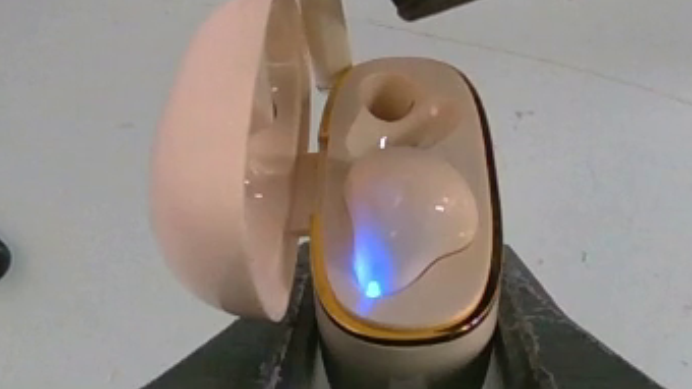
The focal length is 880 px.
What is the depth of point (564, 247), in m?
0.361
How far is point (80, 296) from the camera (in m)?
0.334
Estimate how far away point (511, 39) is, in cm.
40.4
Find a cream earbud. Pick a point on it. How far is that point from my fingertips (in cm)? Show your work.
Where the fingertips would meet: at (414, 266), depth ≈ 14.9 cm
Cream earbud: at (408, 192), depth ≈ 10.1 cm
Forward = object depth - fingertip depth = 10.1 - 14.9 = -4.8 cm
Right of the fingertips ≈ 0.0 cm
Down from the fingertips ≈ -1.5 cm
Total distance = sqrt(forward^2 + right^2 + down^2) = sqrt((-4.8)^2 + 0.0^2 + (-1.5)^2) = 5.0 cm
